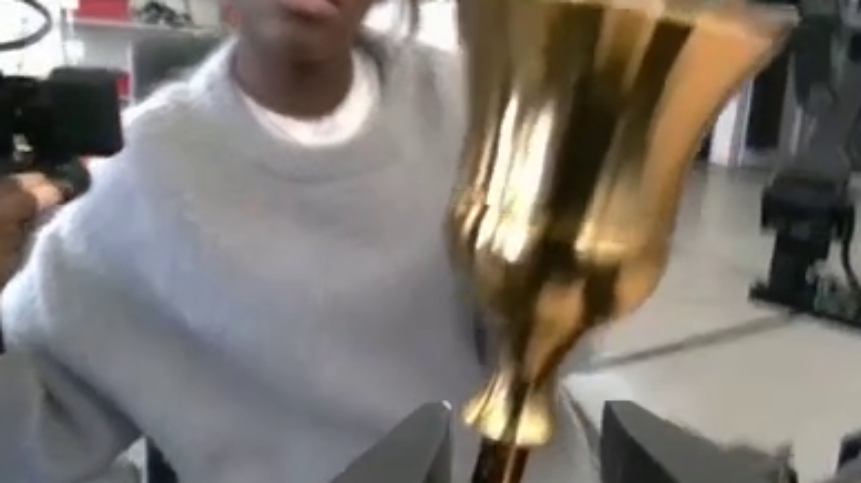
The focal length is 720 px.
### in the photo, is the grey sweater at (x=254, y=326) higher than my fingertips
Yes.

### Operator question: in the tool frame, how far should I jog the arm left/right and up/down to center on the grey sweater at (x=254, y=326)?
Left: 13.5 cm / down: 11.0 cm.

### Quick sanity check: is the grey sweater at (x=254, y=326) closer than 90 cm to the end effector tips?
Yes.

